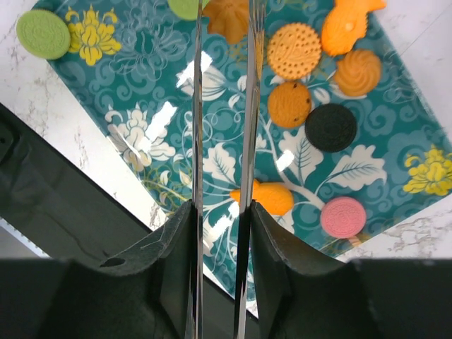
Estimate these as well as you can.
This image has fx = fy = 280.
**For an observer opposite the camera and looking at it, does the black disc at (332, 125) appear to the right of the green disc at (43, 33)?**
no

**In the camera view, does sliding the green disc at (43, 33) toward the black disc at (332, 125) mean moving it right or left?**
right

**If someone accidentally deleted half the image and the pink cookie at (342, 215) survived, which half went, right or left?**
left

